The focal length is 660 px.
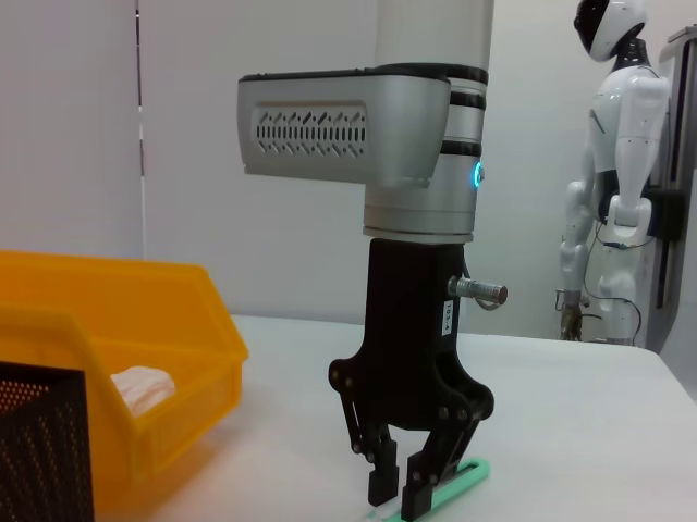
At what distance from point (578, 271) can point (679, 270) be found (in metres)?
0.433

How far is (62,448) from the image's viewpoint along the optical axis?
0.886ft

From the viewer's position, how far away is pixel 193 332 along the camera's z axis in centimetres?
46.9

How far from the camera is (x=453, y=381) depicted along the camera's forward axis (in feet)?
1.113

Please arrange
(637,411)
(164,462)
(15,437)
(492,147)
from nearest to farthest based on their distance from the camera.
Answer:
(15,437), (164,462), (637,411), (492,147)

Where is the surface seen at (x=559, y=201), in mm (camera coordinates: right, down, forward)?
(803, -226, 2458)

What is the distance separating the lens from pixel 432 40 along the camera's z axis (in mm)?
283

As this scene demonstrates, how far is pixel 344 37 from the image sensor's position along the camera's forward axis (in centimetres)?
74.5

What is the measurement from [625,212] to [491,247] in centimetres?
86.5

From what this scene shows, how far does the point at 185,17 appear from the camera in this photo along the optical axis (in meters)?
0.775

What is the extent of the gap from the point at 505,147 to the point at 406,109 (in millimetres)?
2311

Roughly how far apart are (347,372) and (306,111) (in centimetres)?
14.1

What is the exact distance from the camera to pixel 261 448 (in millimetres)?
459

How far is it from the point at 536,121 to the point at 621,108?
68.7 cm

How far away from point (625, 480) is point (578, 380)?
0.183 m

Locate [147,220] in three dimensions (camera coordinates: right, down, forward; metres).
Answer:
(-0.239, -0.053, 0.821)

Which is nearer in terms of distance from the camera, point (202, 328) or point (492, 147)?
point (202, 328)

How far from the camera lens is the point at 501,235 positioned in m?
2.529

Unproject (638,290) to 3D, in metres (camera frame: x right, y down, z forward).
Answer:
(0.795, 0.075, 1.790)

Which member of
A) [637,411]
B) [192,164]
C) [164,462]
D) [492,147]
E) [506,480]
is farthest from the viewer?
[492,147]

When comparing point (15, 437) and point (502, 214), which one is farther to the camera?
point (502, 214)

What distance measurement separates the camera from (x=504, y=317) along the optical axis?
8.455 ft

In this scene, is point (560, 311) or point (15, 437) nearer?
point (15, 437)
